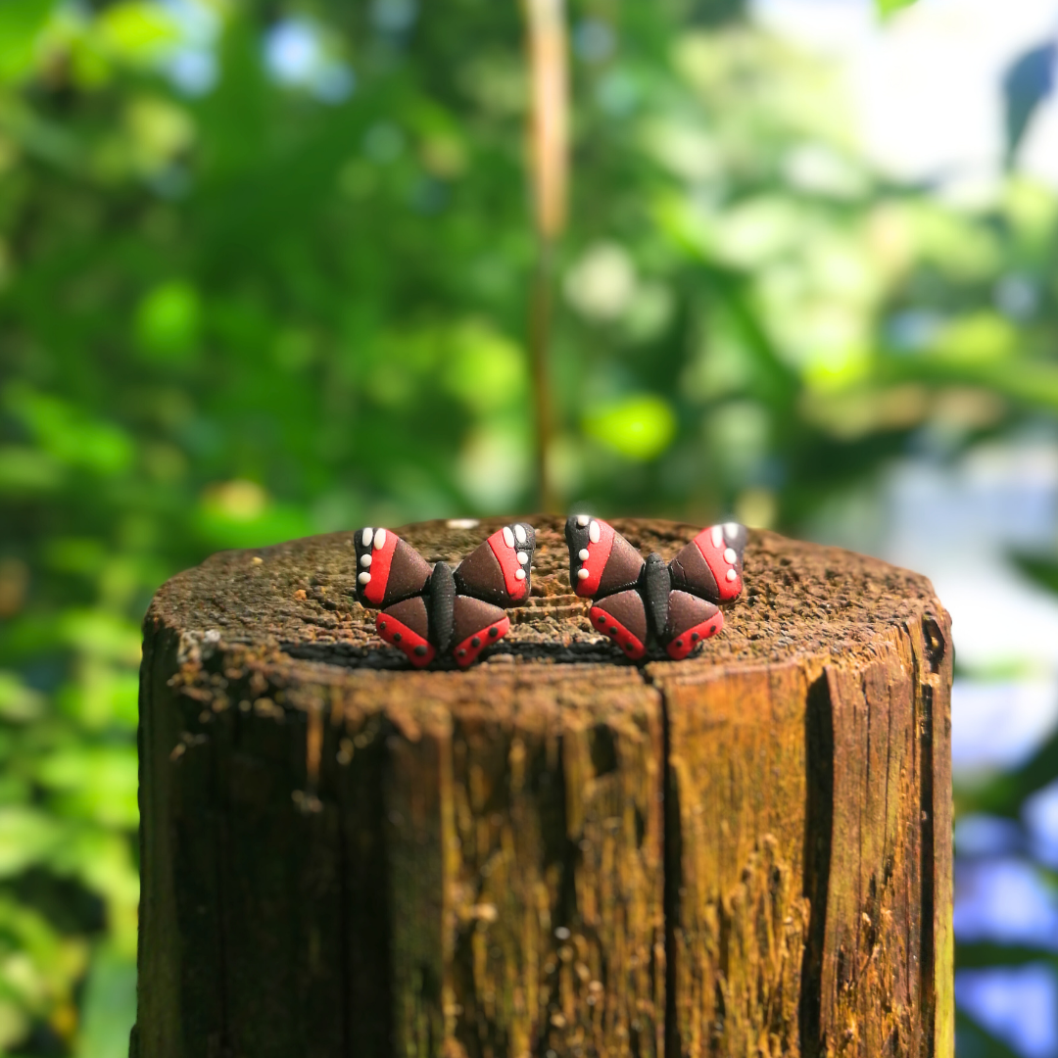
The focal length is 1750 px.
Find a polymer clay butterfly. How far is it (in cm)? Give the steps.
Location: (655, 586)
Edge pixels: (570, 576), (738, 595)
Apparent size = sqrt((738 - 570)^2 + (595 - 576)^2) = 169 px
True size ≈ 1.5 cm
Depth = focal length * true size / apparent size = 1750 * 1.5 / 169 = 15.5 cm
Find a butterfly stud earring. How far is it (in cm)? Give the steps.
Location: (442, 593)
Edge pixels: (358, 597), (527, 589)
Apparent size = sqrt((527 - 358)^2 + (597 - 589)^2) = 169 px
True size ≈ 1.5 cm
Depth = focal length * true size / apparent size = 1750 * 1.5 / 169 = 15.5 cm
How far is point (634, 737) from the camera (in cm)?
14.2
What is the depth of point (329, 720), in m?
0.142
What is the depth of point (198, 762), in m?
0.148
